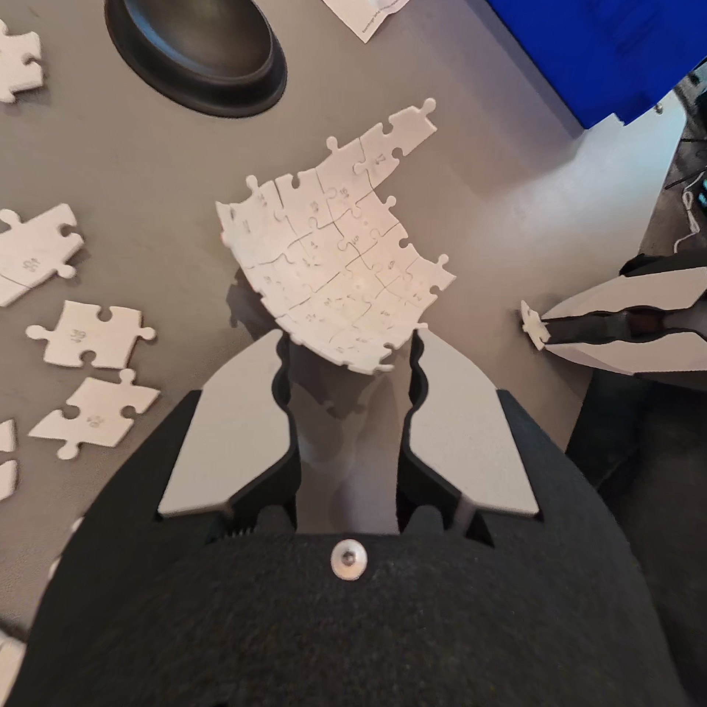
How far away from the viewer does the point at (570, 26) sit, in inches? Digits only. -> 10.6
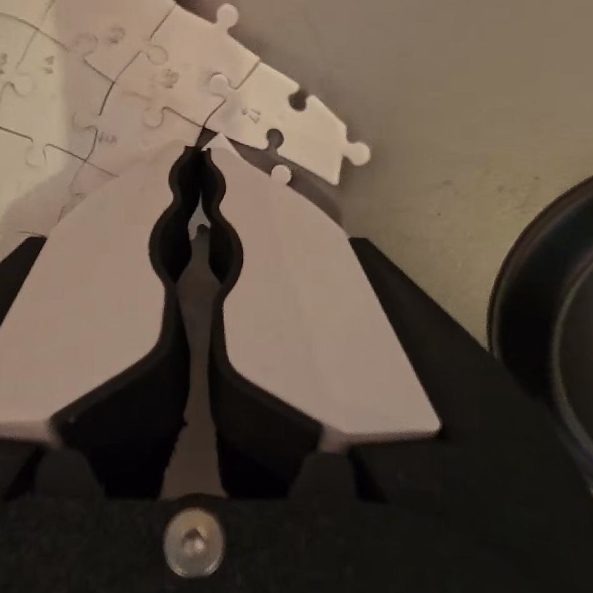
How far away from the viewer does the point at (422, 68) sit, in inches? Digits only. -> 5.1
